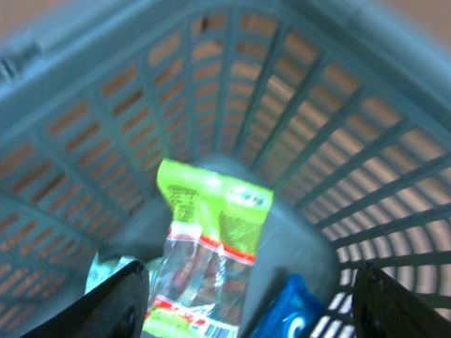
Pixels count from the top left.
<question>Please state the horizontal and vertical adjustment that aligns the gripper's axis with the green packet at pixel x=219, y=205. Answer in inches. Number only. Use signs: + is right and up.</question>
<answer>-1.1, -4.2</answer>
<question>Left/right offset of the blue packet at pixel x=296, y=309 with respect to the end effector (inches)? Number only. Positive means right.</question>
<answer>+2.1</answer>
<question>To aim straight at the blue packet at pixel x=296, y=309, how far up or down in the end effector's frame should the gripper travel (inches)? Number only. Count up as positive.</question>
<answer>-7.8</answer>
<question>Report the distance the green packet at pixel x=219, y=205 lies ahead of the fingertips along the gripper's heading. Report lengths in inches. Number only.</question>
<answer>8.2</answer>
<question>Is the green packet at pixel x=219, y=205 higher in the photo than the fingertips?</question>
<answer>yes</answer>
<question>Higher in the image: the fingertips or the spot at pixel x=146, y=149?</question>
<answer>the spot at pixel x=146, y=149</answer>
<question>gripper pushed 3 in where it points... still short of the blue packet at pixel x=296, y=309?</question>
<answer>yes</answer>
